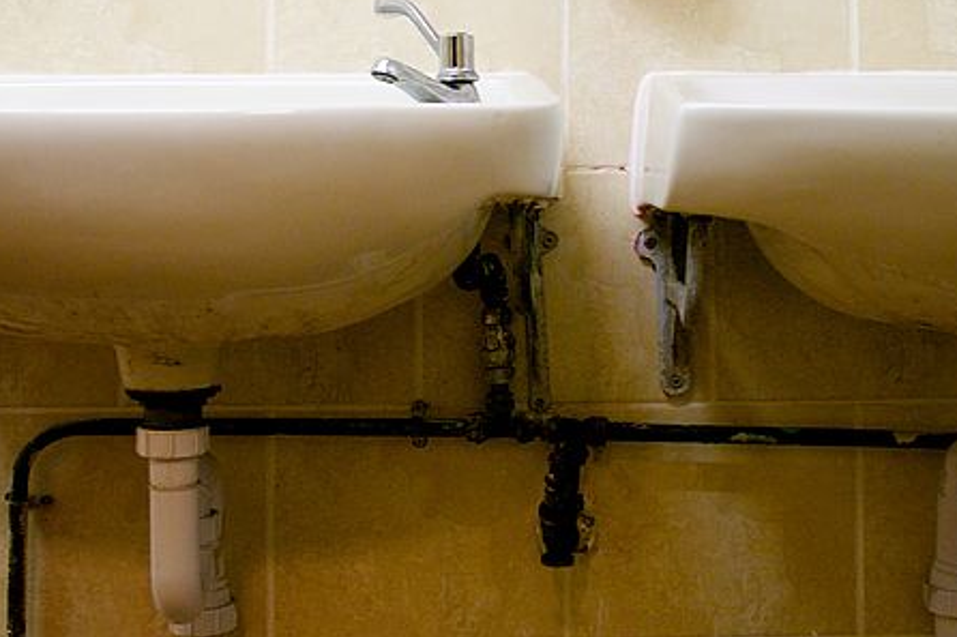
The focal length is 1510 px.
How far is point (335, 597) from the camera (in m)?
1.148
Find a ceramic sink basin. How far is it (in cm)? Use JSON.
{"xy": [129, 196], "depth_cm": 83.6}
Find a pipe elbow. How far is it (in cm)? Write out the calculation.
Pixel: (177, 541)
Opposite edges: (174, 464), (179, 623)
Apparent span = sqrt((179 - 174)**2 + (623 - 464)**2) = 159 px
True span ~ 10.9 cm
Distance from the camera = focal length * true span / apparent span = 1510 * 10.9 / 159 = 103.5 cm
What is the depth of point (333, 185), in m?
0.850
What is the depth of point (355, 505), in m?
1.150
